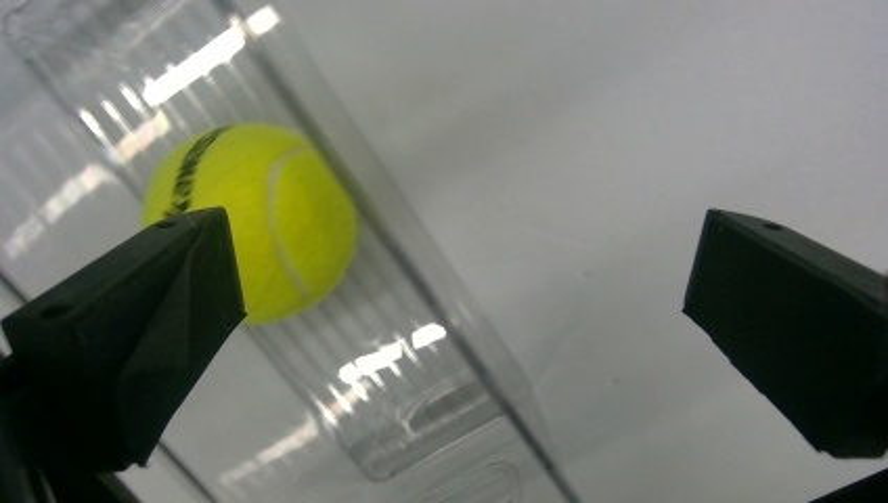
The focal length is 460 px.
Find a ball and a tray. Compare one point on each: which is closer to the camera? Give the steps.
Ball: pixel (256, 221), depth ≈ 13.1 cm
Tray: pixel (419, 409), depth ≈ 21.5 cm
Depths: 13.1 < 21.5
Answer: ball
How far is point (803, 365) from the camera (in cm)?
6.9
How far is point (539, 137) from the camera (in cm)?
18.5
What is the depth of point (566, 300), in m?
0.20
